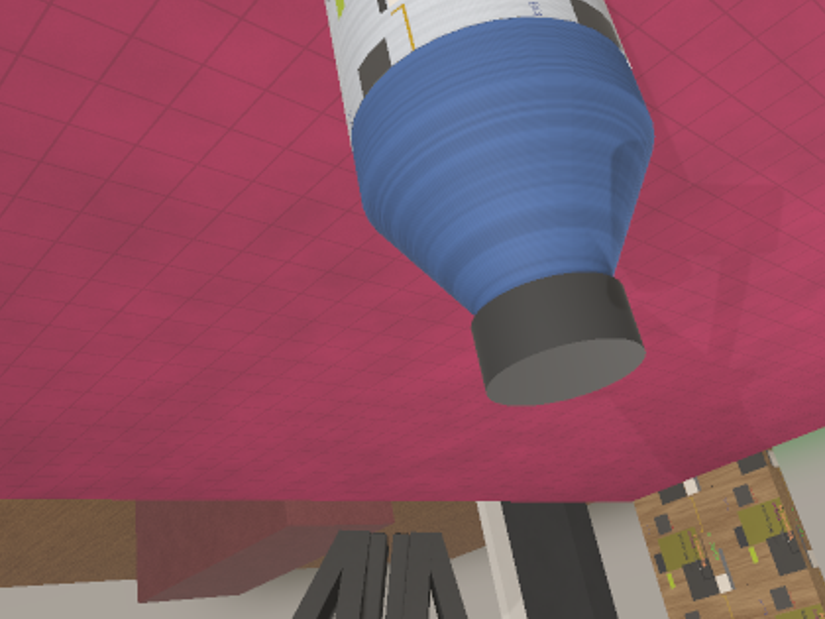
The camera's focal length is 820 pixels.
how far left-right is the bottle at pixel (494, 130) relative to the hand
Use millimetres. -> Right by 14 millimetres.
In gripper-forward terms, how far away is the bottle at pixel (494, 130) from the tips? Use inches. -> ~2.4 inches.
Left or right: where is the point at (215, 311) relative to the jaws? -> Left.
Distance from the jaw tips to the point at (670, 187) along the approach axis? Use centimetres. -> ~25.3 centimetres.
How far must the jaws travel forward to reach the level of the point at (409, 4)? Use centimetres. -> ~8.9 centimetres.
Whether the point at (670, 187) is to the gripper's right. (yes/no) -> Yes.
